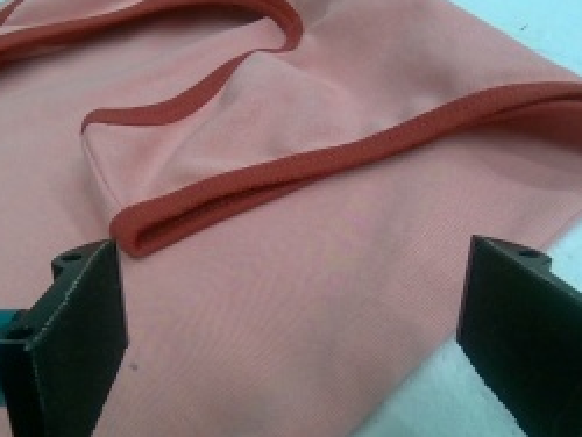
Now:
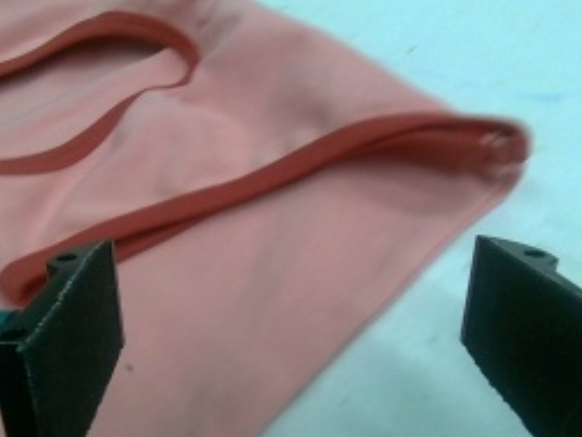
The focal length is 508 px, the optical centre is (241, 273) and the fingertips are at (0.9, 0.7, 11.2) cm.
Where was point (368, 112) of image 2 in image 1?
[497, 81]
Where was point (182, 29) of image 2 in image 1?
out of view
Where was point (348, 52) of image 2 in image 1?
[471, 19]
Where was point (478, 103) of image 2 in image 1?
out of view
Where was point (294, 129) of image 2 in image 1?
[414, 95]
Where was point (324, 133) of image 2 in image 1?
[448, 100]
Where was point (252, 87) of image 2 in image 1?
[366, 53]
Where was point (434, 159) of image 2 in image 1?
[560, 134]
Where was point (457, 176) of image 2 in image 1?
out of view
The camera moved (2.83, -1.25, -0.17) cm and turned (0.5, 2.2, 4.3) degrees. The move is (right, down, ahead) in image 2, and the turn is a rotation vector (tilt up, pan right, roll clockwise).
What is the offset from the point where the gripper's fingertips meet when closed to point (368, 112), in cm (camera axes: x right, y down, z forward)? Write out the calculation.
Same point in image 1: (497, 81)
Lens distortion: small
With the camera's turn undone = (497, 81) rotated by (-0.5, -2.2, -4.3) degrees = (458, 72)
Shift in x = 458 - 368 = 90 px
Pixels from centre = 458 - 241 = 217 px
Depth = (focal length * move right - pixels from centre * move ahead) / shift = (508 * 2.83 - 217 * (-0.17)) / 90 = (1437.64 - (-36.89)) / 90 = 1474.53 / 90 = 16.4 cm
Right of the camera = (x - centre x) * depth / focal length = (368 - 241) * 16.4 / 508 = 4.1 cm
Down from the camera = (y - centre y) * depth / focal length = (112 - 273) * 16.4 / 508 = -5.2 cm
Offset = (right, down, depth) - fingertips = (4.1, -5.2, 16.4) - (0.9, 0.7, 11.2) = (3.2, -5.9, 5.2) cm
Would the fingertips close on that exact spot? no
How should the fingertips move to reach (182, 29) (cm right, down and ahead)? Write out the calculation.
Same point in image 1: out of view, so can't triangulate
Depth: about 23.2 cm
Right of the camera: about -2.7 cm
Down from the camera: about -11.3 cm
Offset = (right, down, depth) - fingertips = (-2.7, -11.3, 23.2) - (0.9, 0.7, 11.2) = (-3.6, -12.0, 12.0) cm
Would the fingertips close on that exact spot? no
